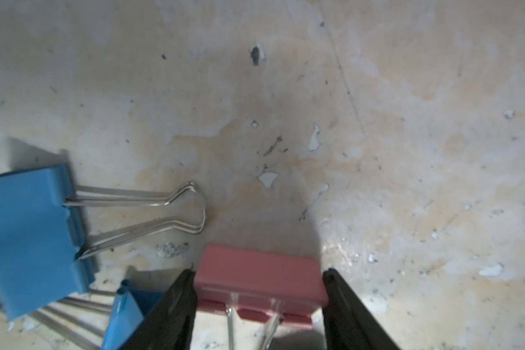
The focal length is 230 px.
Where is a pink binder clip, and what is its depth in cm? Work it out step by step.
Location: (257, 280)
Opposite edges: (197, 294), (314, 311)
Span in pixels = √((314 - 197)² + (311 - 294)²) = 118 px
Physical span ≈ 4.4 cm
Distance from the camera = focal length × physical span / span in pixels = 230 × 4.4 / 118 = 8.6 cm
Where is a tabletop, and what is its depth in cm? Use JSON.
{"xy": [405, 88], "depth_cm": 9.1}
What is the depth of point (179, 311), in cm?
7.3
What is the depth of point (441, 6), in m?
0.09
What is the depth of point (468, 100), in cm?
9.2
